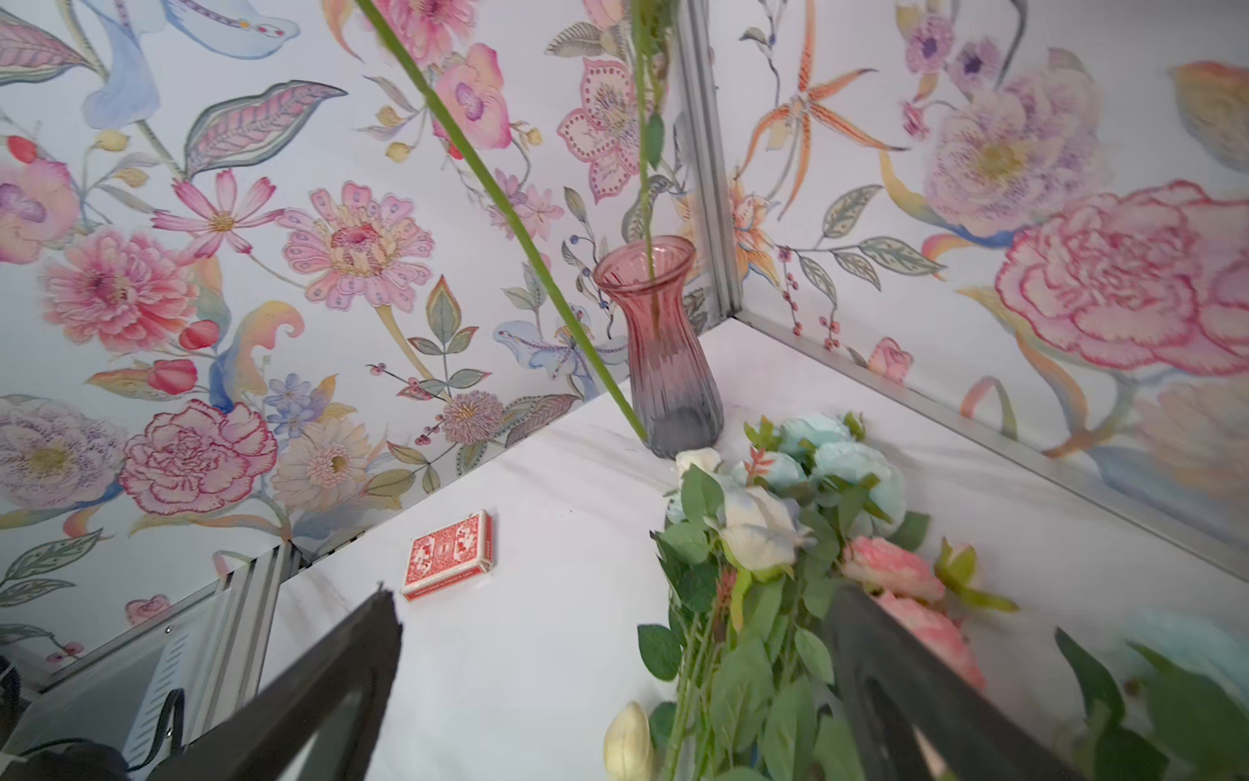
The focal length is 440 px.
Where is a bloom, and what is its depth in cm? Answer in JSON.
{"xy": [197, 459], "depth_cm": 51.8}
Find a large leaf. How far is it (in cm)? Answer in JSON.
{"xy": [244, 128], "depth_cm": 42.3}
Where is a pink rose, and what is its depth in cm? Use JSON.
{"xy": [882, 565], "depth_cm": 29.5}
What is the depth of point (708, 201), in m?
0.634
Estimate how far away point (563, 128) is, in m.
0.531
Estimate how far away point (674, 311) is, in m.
0.406
